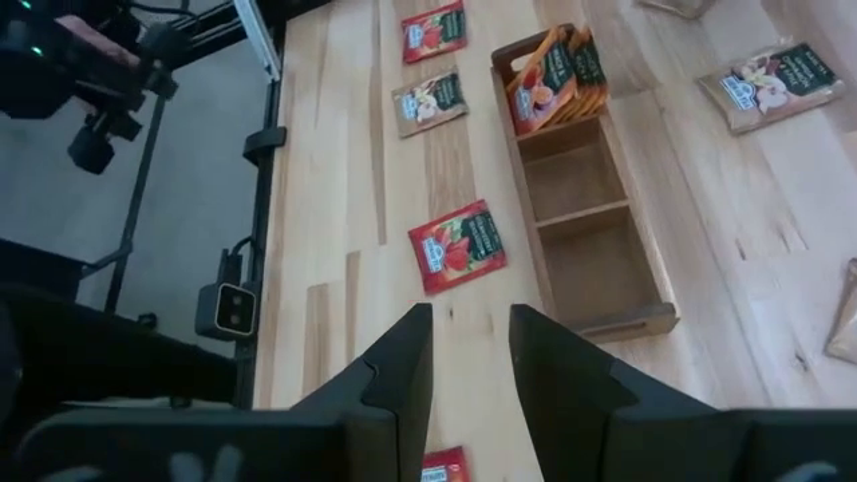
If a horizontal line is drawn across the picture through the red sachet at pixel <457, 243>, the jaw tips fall below it.
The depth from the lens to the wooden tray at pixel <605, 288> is 31.7 centimetres.
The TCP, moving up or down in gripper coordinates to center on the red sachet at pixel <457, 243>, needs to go 7.6 centimetres down.
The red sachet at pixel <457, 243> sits 26.9 centimetres from the gripper's fingertips.
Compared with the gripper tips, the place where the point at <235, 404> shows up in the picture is lower.
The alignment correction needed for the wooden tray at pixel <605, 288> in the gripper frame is 11.8 centimetres to the right and 8.6 centimetres down.
